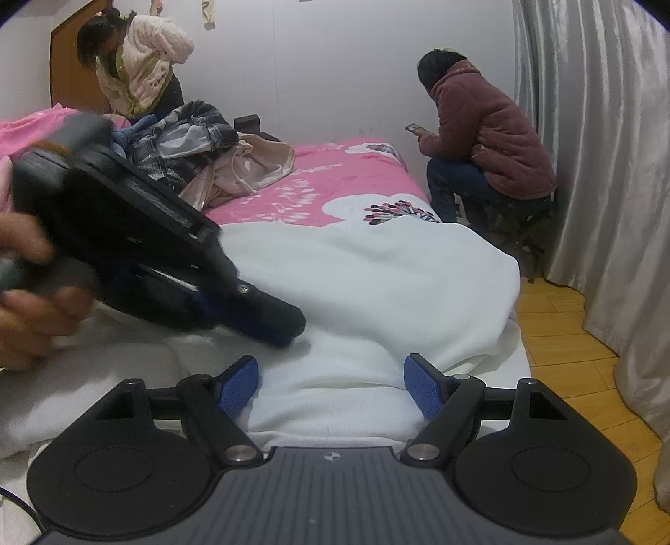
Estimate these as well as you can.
**Question:** Find the distance between the pink sheet seen at (335,189) and the camera. Report lengths in centimeters.
**Answer:** 45.4

**Question:** Find the distance between the white garment seen at (377,277) and the camera. Report lengths in centimeters.
**Answer:** 20.0

**Question:** Find the distance between the wooden floor seen at (565,344) and the camera. Report lengths in centimeters.
**Answer:** 80.1

**Question:** Find the distance between point (557,206) and the camera. Report lengths in centimeters.
**Answer:** 101.8

**Question:** Find the distance between point (372,410) and the camera. Report lengths in centimeters.
**Answer:** 12.7

